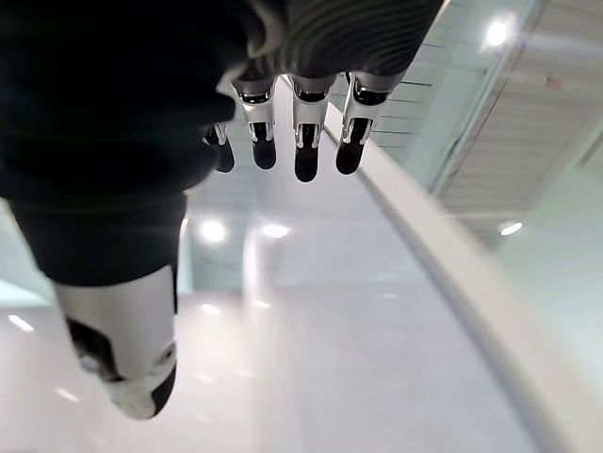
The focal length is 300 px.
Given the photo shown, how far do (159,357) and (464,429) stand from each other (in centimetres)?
38.5

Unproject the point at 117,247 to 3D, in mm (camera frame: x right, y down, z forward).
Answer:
(-30, 1, 52)

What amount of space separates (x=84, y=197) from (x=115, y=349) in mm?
35

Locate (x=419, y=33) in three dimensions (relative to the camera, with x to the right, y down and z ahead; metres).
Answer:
(0.036, -0.056, 0.080)

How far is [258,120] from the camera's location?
6.77 inches

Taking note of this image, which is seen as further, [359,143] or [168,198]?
[359,143]

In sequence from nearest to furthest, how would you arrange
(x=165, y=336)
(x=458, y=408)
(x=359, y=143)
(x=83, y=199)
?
1. (x=83, y=199)
2. (x=165, y=336)
3. (x=359, y=143)
4. (x=458, y=408)

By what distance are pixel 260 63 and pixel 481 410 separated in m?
0.394

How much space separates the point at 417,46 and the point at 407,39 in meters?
0.010

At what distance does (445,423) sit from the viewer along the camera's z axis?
0.341 meters

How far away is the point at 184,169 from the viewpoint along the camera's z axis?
0.187 ft

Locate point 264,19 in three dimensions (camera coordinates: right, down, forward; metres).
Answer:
(-0.004, -0.046, 0.063)

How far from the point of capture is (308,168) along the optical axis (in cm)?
18.4

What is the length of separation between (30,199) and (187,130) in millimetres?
27

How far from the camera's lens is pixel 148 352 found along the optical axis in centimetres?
6.8

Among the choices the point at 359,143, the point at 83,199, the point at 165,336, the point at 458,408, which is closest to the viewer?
the point at 83,199

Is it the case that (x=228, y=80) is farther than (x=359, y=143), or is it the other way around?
(x=359, y=143)

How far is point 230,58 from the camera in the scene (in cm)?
6.1

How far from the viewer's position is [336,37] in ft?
0.246

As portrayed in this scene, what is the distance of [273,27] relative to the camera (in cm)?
6.8

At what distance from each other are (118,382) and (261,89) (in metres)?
0.125

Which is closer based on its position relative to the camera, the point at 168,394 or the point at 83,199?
the point at 83,199

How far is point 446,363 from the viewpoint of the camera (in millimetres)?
379
